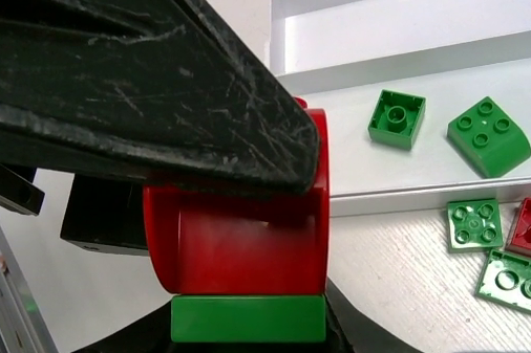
Which would turn out longer in real life, the green lego at pixel (x=484, y=133) or the long green brick at pixel (x=202, y=318)?
Answer:
The green lego
Looking through the camera, how would the green lego at pixel (x=484, y=133) have to move, left/right, up/down and forward/back, to end up at the long green brick at pixel (x=202, y=318)? (in millimetres)
Answer:
150 mm left; 86 mm down; 178 mm back
